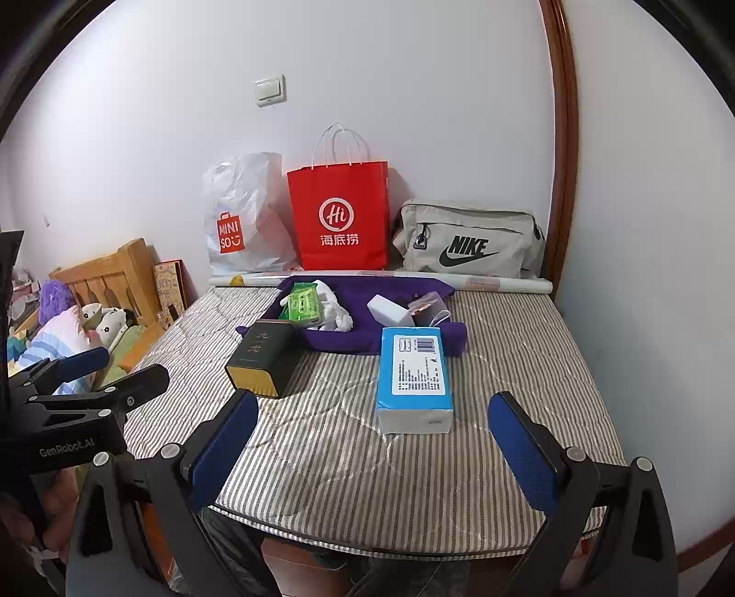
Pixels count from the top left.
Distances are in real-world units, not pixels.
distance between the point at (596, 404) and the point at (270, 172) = 83.4cm
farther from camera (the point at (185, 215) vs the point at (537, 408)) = the point at (185, 215)
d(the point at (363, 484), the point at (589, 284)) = 68.4cm
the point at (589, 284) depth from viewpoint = 56.8cm
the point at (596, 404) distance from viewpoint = 33.3cm
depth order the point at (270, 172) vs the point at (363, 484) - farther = the point at (270, 172)
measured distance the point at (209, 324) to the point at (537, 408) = 66.3cm
